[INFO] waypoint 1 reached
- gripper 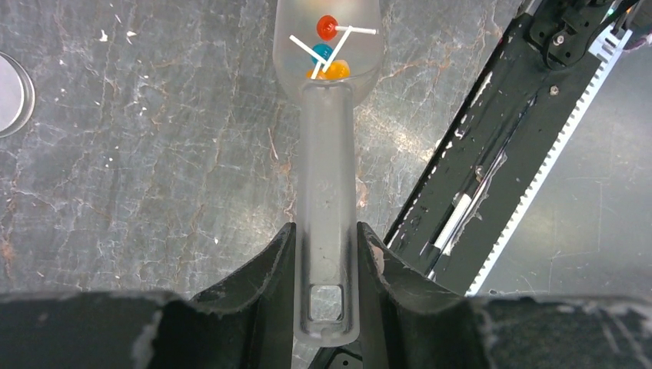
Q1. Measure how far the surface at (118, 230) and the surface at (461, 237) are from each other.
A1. About 373 mm.

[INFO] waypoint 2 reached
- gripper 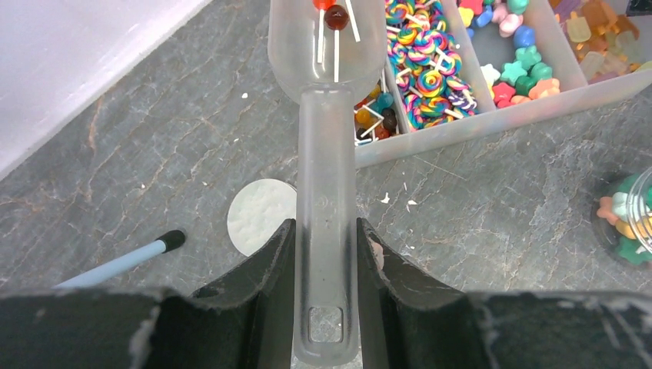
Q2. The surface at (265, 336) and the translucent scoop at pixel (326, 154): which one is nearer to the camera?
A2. The surface at (265, 336).

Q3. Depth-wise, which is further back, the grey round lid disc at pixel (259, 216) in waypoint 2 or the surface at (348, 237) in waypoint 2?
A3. The grey round lid disc at pixel (259, 216) in waypoint 2.

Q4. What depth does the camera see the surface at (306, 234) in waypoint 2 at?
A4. About 137 mm.

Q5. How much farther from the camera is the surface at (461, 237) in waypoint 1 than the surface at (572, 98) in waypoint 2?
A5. 111 mm.

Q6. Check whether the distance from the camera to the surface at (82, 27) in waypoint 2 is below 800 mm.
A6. Yes.

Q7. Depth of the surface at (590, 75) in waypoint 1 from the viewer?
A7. About 387 mm.

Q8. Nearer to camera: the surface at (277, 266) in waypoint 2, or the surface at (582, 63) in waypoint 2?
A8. The surface at (277, 266) in waypoint 2.

